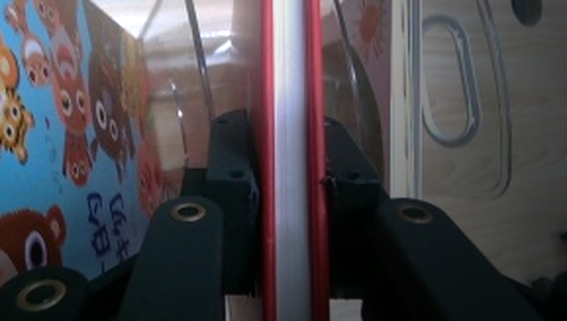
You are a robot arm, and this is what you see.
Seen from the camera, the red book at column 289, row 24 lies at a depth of 8.7 centimetres.
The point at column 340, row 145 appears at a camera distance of 9.4 centimetres.
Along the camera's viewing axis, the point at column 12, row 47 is 10.3 centimetres out.
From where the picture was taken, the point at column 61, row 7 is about 14.2 centimetres away.
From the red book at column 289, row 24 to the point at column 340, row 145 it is 2.8 centimetres.
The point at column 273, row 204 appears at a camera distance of 8.0 centimetres.
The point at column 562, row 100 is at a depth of 51.4 centimetres.
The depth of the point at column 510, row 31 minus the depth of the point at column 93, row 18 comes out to 30.1 centimetres.
